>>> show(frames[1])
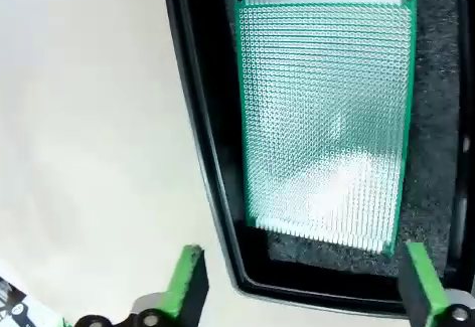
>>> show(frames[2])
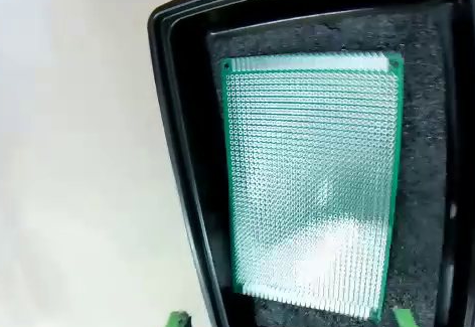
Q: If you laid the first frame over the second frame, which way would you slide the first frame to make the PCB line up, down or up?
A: down
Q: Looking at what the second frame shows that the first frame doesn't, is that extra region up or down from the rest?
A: up
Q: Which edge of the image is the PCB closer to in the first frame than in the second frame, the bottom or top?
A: top
